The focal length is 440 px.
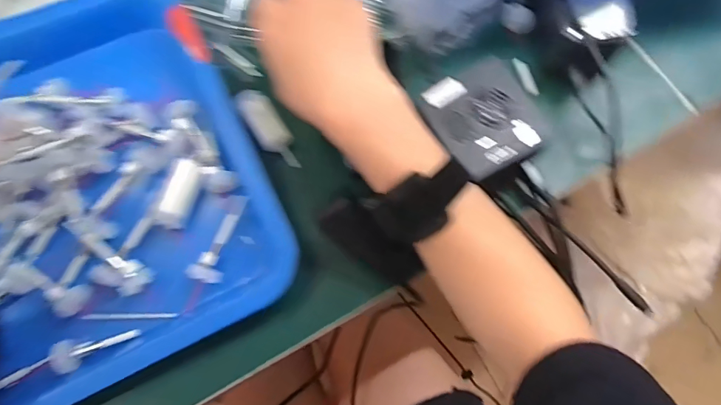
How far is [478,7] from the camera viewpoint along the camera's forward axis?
1.237ft

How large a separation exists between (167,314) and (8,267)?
103 mm

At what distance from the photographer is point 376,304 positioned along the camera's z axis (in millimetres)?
320

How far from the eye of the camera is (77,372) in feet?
0.967

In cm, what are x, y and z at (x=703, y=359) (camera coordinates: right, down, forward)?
(82.5, 37.8, 99.5)

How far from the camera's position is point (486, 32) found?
37.2 cm

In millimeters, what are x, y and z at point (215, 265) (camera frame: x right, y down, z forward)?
(-100, 44, 315)

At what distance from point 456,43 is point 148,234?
27.9cm

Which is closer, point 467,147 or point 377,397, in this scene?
point 467,147

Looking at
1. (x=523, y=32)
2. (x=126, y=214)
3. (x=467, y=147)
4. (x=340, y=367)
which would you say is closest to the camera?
(x=467, y=147)

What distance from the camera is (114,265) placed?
0.304 m

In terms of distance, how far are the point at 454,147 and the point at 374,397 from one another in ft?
1.090

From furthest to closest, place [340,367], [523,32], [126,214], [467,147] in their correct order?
[340,367] > [523,32] > [126,214] > [467,147]

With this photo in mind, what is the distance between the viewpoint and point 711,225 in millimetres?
679

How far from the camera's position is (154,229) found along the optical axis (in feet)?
1.053

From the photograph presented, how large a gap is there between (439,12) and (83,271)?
336 millimetres

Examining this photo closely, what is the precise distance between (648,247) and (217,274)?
70.4 cm

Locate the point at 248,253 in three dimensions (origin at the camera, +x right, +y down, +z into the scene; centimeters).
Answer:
(-7.9, 3.7, 32.0)

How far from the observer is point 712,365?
99.3 centimetres

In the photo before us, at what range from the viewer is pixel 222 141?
0.327 m

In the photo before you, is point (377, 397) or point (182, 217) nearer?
point (182, 217)

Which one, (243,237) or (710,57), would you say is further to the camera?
(710,57)

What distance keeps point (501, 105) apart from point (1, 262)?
350 mm
